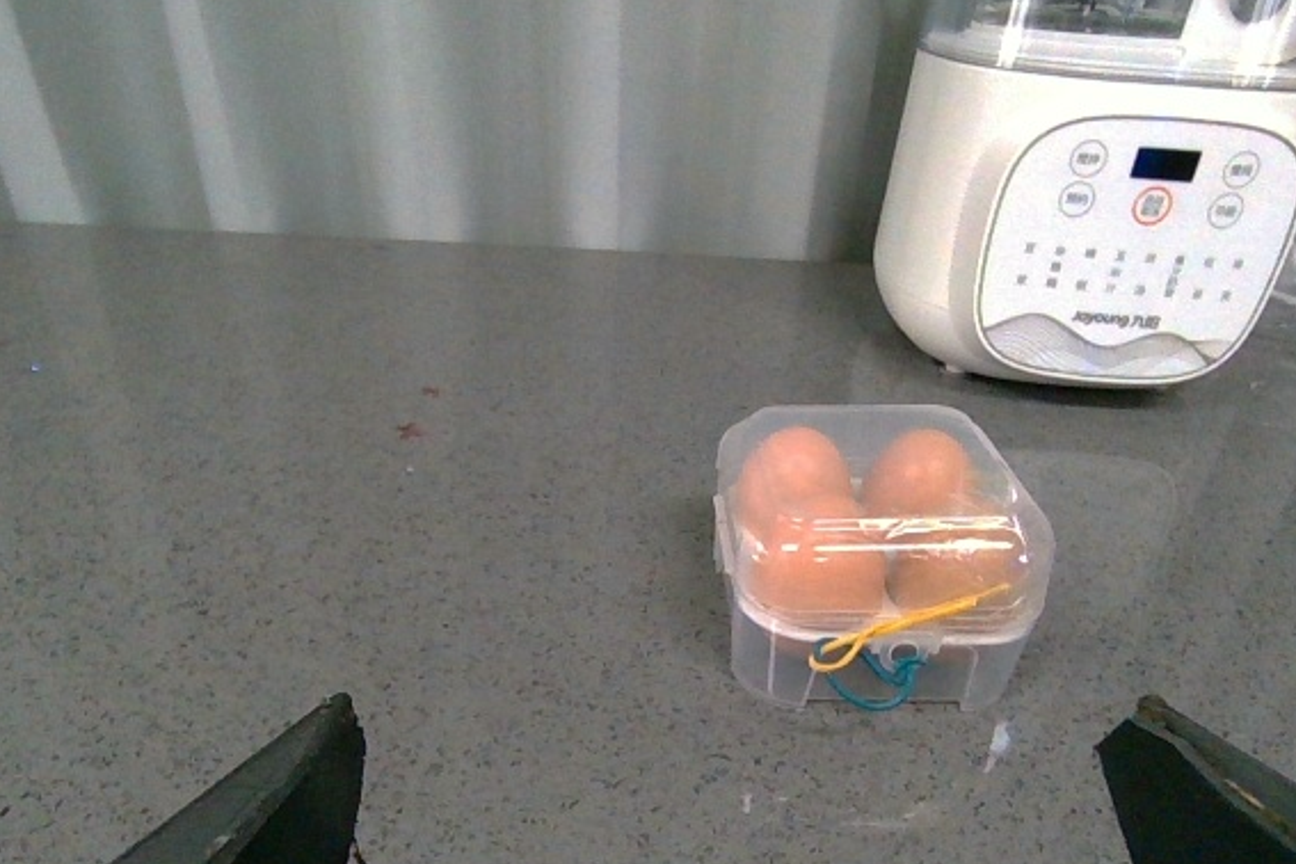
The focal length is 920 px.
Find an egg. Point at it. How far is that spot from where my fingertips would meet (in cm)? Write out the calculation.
Where the fingertips would meet: at (732, 730), depth ~ 10.2 cm
Egg: at (920, 476), depth ~ 31.5 cm
Forward = object depth - fingertip depth = 31.5 - 10.2 = 21.3 cm
Right of the fingertips ~ 8.4 cm
Down from the fingertips ~ -4.2 cm
Straight-line distance = sqrt(forward**2 + right**2 + down**2) = sqrt(21.3**2 + 8.4**2 + (-4.2)**2) = 23.3 cm
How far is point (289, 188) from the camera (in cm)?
71.7
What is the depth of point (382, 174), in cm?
71.0
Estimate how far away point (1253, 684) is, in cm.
31.5
